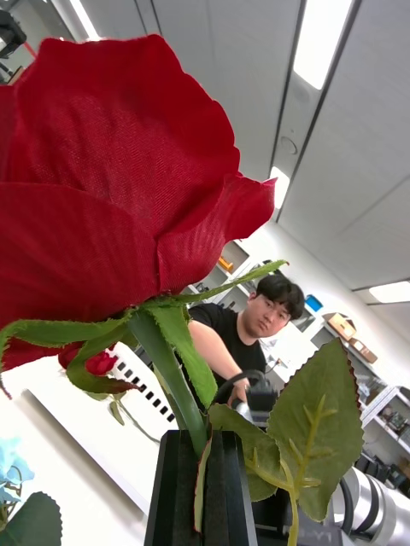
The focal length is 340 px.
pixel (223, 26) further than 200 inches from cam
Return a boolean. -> False
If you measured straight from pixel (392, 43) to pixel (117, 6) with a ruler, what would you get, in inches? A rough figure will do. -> Approx. 139 inches
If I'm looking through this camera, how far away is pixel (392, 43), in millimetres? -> Approx. 2073 millimetres
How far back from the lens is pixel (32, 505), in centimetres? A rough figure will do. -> Approx. 31 centimetres
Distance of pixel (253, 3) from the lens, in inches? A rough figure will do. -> Approx. 104 inches
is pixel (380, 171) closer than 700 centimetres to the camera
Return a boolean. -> True
